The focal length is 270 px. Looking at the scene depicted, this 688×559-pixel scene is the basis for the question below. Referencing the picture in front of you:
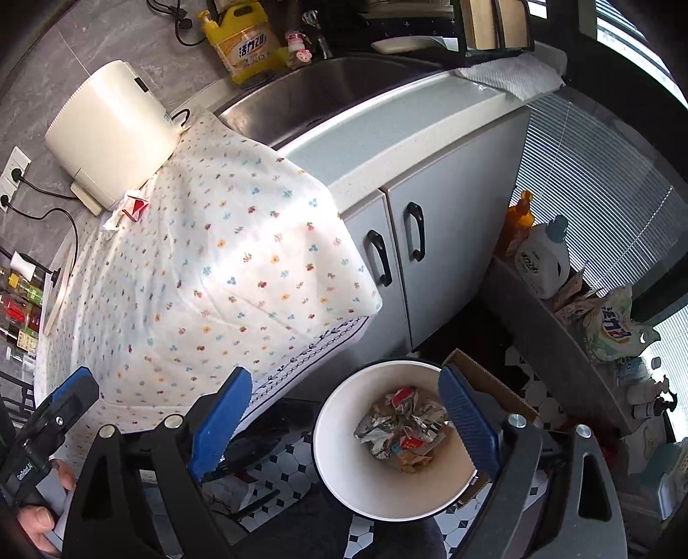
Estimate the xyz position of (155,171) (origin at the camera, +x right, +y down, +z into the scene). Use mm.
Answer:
(-339, -222, 347)

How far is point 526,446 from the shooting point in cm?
5.3

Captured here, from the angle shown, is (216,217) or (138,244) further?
(138,244)

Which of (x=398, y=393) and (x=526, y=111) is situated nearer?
(x=526, y=111)

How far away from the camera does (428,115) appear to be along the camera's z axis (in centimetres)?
21.3

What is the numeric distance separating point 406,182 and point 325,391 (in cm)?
55.6

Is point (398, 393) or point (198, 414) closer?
point (198, 414)

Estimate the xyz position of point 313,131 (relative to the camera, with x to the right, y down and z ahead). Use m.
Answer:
(-0.032, -0.171, 0.238)

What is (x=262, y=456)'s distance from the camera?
72.5cm

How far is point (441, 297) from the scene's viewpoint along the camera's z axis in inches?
25.58

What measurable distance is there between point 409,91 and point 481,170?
0.162m

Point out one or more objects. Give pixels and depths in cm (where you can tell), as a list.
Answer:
- yellow detergent jug (245,44)
- steel sink (308,90): 45.2 cm
- wrappers (403,425): 48.3 cm
- cardboard box (491,383): 53.4 cm
- low shelf (555,340): 61.6 cm

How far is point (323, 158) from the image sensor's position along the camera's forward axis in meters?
0.219

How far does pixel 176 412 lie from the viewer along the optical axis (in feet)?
0.889

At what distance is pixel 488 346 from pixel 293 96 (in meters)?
1.041

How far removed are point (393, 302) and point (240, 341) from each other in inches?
12.11

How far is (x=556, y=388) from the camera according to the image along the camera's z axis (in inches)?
28.46

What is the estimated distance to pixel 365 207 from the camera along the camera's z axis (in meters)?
0.260
